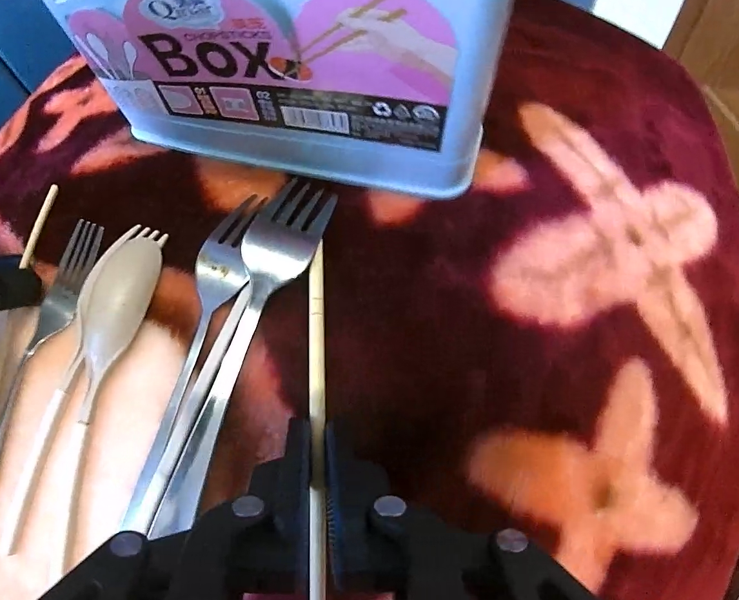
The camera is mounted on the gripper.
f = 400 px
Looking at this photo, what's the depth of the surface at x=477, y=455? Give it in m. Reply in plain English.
Estimated at 0.120 m.

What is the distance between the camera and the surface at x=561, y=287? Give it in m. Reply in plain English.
The depth is 0.147 m.

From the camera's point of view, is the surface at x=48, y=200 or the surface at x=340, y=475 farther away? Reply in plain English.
The surface at x=48, y=200 sits farther back.

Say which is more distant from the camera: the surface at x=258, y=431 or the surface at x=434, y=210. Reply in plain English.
The surface at x=434, y=210, by depth.

